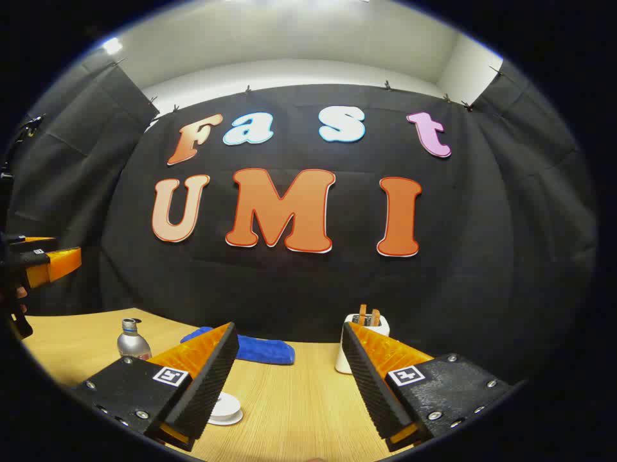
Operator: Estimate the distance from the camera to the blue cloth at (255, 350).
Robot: 484 mm
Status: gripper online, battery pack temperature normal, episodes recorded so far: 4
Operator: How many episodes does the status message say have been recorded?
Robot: The status message says 4 episodes have been recorded so far.
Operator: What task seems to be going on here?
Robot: The open gripper is held over a table with a few objects on it, perhaps about to pick something up, but the exact task isn't clear.
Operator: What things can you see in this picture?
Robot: There are two black and orange gripper fingers, a silvery bottle-like object, a blue item, a flat white round object, a white container with brown things sticking out, a table, and colourful letters on a black backdrop.
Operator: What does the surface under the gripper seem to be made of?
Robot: It seems to be made of light-coloured wood, or something with a wood-grain finish.
